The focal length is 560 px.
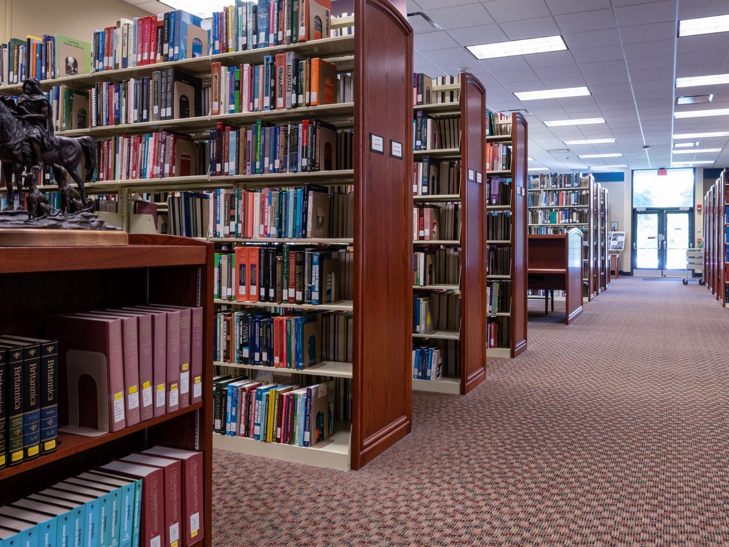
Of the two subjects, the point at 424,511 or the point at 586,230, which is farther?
the point at 586,230

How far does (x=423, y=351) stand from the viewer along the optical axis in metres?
4.46

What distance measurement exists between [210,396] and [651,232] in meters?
18.8

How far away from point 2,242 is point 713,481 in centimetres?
291

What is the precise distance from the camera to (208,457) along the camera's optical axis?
78.3 inches

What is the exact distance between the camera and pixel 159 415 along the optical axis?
1825mm

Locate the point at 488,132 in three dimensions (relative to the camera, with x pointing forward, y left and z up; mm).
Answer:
(5548, -1267, 1431)

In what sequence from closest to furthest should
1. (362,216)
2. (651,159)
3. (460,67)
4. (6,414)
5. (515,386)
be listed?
(6,414) < (362,216) < (515,386) < (460,67) < (651,159)

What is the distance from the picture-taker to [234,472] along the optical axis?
2.91m

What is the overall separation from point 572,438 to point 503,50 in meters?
5.60

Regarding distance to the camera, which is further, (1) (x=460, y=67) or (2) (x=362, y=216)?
(1) (x=460, y=67)

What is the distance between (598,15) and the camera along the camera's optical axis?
5798 mm

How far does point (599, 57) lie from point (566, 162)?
9.95m

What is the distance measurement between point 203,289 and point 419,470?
4.81 ft

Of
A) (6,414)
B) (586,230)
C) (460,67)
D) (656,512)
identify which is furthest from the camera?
(586,230)

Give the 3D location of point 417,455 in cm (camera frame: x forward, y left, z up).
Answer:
(301, -29, -96)

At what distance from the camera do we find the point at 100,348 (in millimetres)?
1659

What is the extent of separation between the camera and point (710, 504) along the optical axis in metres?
2.29

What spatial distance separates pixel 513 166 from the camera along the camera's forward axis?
5.22 meters

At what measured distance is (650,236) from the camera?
17768 millimetres

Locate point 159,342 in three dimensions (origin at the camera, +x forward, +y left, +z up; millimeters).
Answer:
(1803, 609, -206)

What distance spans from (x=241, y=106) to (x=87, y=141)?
3.42 feet

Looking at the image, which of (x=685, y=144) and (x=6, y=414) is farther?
(x=685, y=144)
